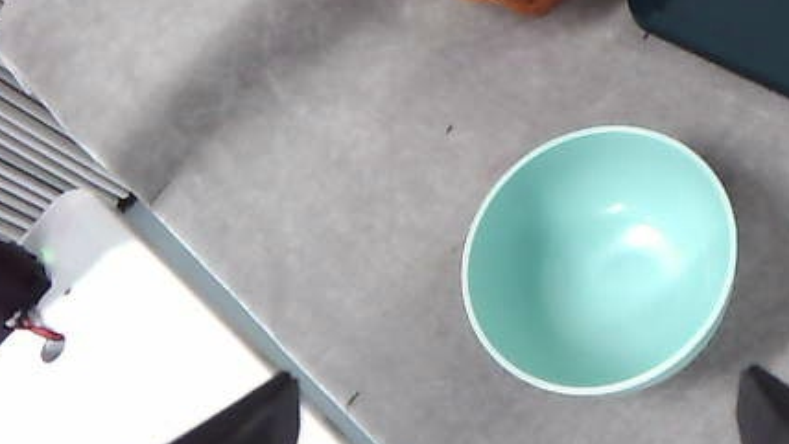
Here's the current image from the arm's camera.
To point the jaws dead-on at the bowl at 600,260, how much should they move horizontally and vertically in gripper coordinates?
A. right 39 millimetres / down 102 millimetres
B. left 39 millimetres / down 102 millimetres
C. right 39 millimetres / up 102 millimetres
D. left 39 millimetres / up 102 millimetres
A
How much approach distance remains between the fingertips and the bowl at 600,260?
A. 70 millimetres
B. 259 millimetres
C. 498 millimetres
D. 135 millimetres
B
